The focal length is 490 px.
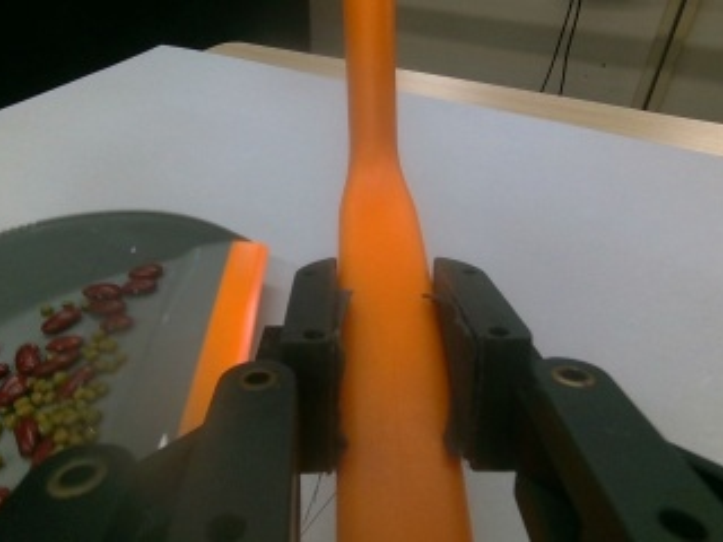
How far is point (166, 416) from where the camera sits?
177mm

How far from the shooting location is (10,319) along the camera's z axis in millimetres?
207

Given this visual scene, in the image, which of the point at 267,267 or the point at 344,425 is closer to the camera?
the point at 344,425

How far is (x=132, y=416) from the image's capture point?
0.177m

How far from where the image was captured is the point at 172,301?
0.716 feet

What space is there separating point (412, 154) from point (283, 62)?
0.281 meters

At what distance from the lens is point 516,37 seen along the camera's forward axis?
1.318m

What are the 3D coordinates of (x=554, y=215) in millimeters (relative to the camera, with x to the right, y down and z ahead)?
(108, -31, 279)

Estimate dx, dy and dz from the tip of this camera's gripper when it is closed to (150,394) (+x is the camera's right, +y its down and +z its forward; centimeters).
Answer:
(-8.5, 4.1, 7.2)

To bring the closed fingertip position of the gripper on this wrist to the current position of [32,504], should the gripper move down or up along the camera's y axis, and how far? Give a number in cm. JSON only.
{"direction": "down", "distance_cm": 1.9}

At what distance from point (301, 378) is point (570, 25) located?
1.430 m

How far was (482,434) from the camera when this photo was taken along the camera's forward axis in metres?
0.080

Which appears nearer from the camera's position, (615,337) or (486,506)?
(486,506)

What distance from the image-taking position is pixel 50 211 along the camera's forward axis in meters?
0.299

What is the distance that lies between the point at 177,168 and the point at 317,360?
0.972 feet

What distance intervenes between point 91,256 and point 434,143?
0.231 metres

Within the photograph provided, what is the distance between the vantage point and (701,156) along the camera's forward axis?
1.056 ft

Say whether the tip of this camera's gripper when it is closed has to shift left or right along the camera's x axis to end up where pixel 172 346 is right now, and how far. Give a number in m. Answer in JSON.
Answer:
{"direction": "left", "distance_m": 0.082}

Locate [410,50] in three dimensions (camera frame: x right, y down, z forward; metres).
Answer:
(0.145, -0.662, 1.476)

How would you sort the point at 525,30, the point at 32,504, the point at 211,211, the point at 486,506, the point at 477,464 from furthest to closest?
the point at 525,30 → the point at 211,211 → the point at 486,506 → the point at 477,464 → the point at 32,504

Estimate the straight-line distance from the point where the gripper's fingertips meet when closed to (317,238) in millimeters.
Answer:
162

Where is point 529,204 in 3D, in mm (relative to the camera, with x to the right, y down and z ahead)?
(97, -39, 288)

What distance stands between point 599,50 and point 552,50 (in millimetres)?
112

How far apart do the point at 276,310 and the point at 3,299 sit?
0.388 ft

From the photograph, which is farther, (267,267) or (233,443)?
(267,267)

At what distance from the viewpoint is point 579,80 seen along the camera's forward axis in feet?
4.313

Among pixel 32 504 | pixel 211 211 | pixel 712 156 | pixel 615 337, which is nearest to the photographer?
pixel 32 504
